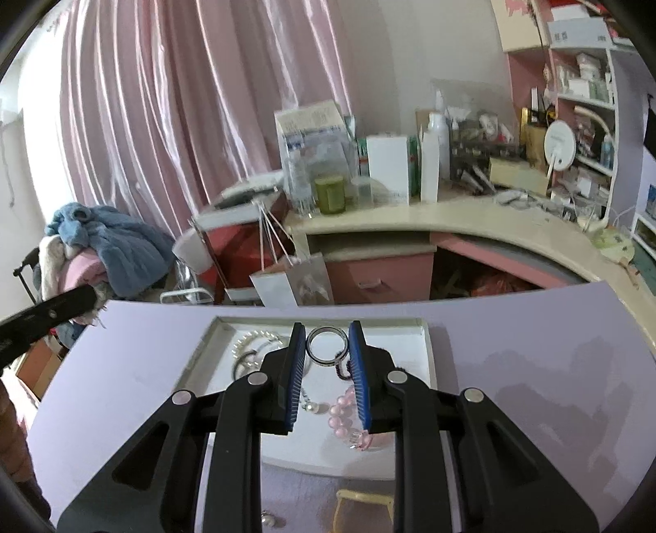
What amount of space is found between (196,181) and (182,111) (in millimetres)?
308

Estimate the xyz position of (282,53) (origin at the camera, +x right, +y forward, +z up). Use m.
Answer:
(-0.166, 0.668, 0.779)

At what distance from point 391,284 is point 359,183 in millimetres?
308

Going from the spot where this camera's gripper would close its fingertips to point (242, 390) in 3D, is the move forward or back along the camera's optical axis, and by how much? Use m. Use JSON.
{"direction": "back", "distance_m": 0.059}

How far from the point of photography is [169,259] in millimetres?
1045

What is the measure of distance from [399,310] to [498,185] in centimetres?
65.3

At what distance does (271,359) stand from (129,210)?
140.9 cm

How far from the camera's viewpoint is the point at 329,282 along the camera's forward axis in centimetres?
69.8

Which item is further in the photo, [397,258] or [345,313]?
[397,258]

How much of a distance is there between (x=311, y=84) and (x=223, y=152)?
436mm

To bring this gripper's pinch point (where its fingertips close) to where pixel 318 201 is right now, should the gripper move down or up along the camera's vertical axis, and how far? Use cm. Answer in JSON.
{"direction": "up", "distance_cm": 21.0}

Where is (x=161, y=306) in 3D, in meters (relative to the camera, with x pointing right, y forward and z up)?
(-0.342, 0.437, -0.081)

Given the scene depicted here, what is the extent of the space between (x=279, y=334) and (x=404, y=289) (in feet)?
1.674

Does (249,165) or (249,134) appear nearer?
(249,134)

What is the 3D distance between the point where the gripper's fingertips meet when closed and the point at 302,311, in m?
0.238

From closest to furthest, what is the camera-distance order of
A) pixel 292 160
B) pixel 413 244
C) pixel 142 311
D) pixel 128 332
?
pixel 128 332, pixel 142 311, pixel 292 160, pixel 413 244

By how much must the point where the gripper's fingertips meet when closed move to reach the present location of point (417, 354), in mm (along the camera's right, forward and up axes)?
(106, 144, -66)

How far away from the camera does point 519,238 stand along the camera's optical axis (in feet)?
1.503

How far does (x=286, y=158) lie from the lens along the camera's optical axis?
2.241 feet

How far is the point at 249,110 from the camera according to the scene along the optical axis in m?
0.759

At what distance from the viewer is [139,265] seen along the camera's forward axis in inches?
33.44

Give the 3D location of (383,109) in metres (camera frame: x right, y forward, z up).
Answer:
(0.206, 0.792, 0.585)

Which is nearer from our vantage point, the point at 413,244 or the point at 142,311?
the point at 142,311

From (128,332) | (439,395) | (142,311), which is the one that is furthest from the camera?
(142,311)

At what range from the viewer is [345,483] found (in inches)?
6.61

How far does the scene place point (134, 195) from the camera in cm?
96.8

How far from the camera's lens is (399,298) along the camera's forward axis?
762 millimetres
